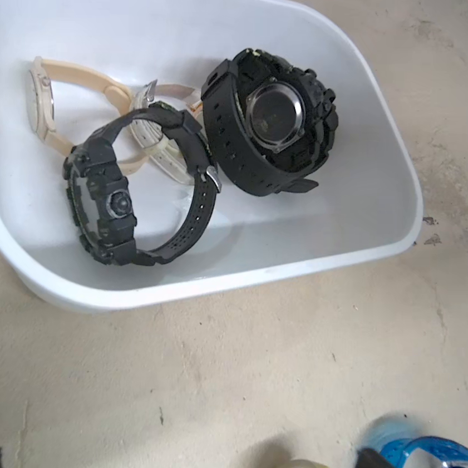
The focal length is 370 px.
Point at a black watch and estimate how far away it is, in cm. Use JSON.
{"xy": [96, 189], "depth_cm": 15.8}
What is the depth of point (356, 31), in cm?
39.4
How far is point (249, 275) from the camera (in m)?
0.15
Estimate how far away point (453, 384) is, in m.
0.27
